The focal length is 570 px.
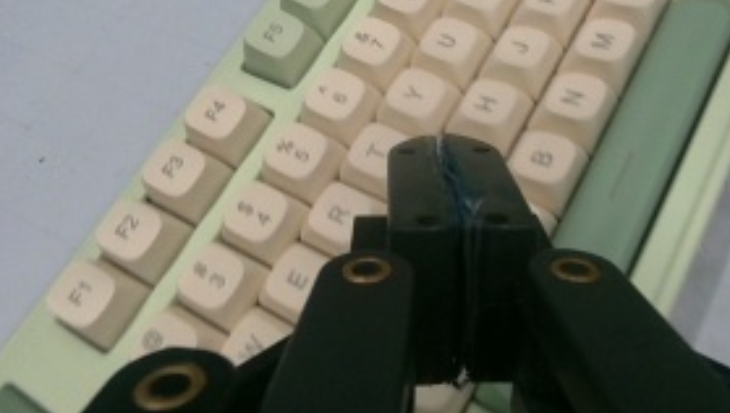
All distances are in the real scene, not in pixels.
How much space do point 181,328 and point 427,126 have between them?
77 millimetres

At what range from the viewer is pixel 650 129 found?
12.9 cm

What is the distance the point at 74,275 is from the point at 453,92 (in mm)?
106

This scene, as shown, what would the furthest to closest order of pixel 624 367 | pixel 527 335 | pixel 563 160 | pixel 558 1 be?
1. pixel 558 1
2. pixel 563 160
3. pixel 527 335
4. pixel 624 367

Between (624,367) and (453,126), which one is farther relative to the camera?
(453,126)

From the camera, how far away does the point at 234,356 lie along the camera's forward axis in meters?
0.130

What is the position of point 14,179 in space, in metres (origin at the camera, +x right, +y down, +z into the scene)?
(-0.133, -0.010, 0.226)

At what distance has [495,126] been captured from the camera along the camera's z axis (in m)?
0.139

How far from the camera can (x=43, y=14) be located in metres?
0.270

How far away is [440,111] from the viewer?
0.483ft

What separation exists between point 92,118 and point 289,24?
0.107 meters

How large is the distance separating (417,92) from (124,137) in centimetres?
12.5

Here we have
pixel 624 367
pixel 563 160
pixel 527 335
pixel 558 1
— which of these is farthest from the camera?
pixel 558 1

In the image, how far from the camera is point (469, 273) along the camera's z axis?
0.082 m

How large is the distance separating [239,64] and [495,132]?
8.2cm

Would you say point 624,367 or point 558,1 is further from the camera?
point 558,1

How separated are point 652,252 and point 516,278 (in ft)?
0.197

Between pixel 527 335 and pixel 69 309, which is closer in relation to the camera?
pixel 527 335

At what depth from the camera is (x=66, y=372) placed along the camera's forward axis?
145 mm

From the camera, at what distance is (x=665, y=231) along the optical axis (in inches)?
4.89

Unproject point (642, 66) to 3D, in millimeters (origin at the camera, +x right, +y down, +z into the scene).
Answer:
(70, -36, 140)

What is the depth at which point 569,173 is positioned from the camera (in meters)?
0.130

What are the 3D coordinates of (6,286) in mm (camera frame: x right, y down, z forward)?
(-122, 28, 203)
